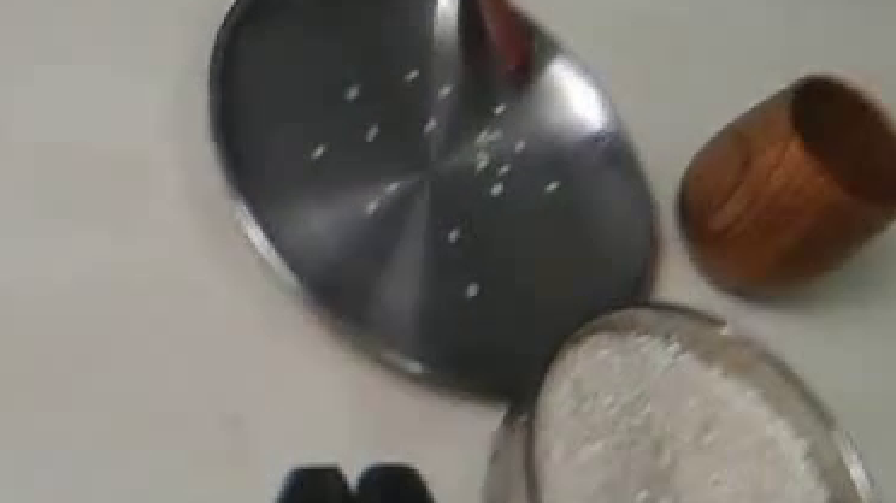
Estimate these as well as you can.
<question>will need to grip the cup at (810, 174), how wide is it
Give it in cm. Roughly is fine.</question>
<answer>10 centimeters</answer>
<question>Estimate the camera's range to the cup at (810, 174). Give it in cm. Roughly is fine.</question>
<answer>46 centimeters</answer>
